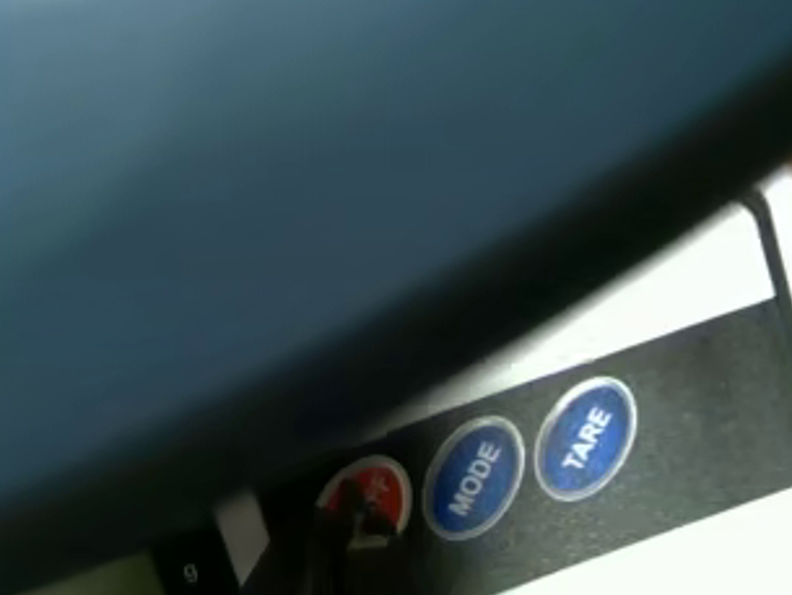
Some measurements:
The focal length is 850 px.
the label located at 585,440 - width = 11mm
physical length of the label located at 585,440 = 16mm
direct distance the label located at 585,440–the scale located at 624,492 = 8mm
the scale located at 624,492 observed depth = 103mm
